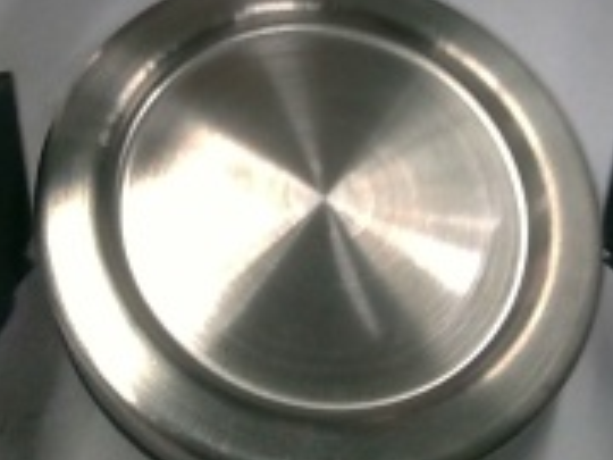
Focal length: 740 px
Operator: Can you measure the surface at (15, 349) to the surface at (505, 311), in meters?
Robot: 0.064 m
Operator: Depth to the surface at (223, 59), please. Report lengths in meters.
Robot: 0.094 m
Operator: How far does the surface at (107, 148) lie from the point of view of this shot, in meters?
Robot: 0.087 m
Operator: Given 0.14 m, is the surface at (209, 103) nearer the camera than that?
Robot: yes
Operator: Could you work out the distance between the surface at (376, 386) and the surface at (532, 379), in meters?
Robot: 0.017 m
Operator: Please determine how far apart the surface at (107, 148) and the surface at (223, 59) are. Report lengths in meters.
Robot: 0.019 m
